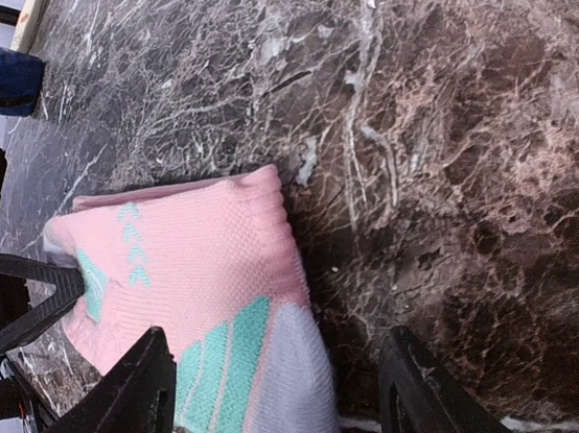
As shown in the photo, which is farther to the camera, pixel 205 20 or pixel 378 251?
pixel 205 20

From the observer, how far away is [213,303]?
12.1 centimetres

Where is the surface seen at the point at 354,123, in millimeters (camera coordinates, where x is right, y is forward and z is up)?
(20, 105, 28)

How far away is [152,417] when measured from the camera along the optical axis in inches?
2.52

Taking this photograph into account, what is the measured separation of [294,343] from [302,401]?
0.056 ft

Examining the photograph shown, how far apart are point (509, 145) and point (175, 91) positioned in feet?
0.483

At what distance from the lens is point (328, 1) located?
0.366ft

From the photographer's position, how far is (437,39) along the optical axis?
0.089 meters

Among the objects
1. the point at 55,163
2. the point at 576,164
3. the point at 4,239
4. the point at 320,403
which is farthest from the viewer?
the point at 4,239

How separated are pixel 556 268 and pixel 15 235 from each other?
0.548 metres

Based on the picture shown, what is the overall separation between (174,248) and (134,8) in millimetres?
185

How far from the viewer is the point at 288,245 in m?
0.107

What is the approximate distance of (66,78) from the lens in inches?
11.17

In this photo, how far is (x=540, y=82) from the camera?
0.072m

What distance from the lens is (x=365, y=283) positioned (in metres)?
0.101

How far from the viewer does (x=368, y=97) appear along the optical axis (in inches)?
4.04

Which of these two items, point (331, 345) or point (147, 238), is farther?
point (147, 238)

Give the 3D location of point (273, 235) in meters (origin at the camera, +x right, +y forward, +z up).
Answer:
(-0.005, 0.106, -0.006)

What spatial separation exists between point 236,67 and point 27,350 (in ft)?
1.468

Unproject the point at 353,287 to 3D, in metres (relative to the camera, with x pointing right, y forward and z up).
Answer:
(0.019, 0.103, -0.021)

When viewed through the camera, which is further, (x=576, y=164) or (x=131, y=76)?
(x=131, y=76)

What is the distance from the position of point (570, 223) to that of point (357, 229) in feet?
0.194

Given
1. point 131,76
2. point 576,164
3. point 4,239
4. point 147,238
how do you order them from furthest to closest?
point 4,239 → point 131,76 → point 147,238 → point 576,164
